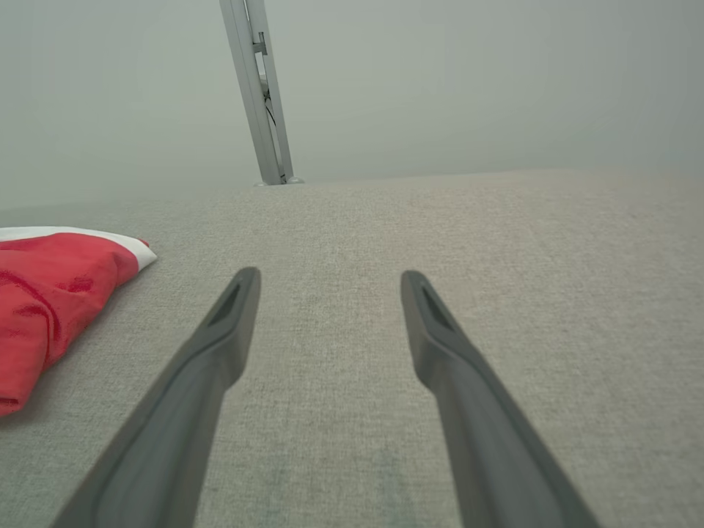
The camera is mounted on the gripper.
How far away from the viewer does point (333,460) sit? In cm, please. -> 15.9 cm, roughly.
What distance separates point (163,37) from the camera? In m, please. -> I'd estimate 0.575 m.
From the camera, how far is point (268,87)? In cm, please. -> Roughly 62.9 cm from the viewpoint.
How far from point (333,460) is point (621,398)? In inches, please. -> Approximately 5.5 in.
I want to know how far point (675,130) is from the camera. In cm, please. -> Depth: 60.0 cm.
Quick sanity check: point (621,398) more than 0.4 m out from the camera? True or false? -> false
